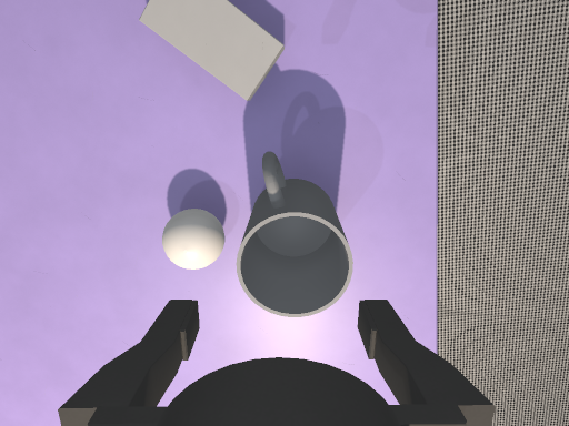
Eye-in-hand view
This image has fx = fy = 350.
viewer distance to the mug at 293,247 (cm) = 35.8
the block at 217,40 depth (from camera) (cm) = 27.8
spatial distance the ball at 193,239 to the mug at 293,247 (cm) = 10.4
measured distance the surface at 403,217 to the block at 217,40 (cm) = 23.4
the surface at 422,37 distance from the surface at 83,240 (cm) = 37.5
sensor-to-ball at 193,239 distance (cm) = 30.3
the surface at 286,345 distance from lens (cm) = 40.0
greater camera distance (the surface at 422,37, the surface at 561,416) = surface at 561,416
